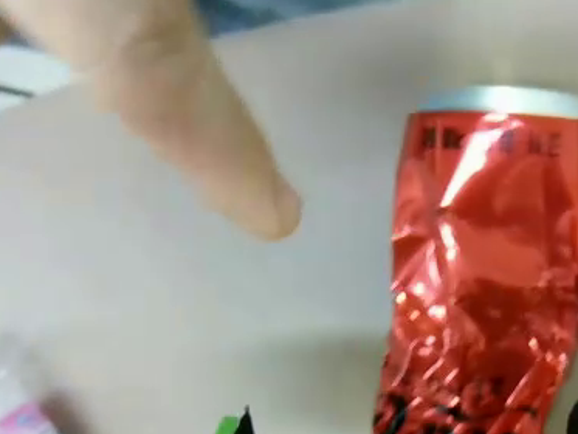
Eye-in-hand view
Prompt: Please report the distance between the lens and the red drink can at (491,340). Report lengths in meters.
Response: Roughly 0.125 meters.

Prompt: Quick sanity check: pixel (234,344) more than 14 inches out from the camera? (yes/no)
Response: No.

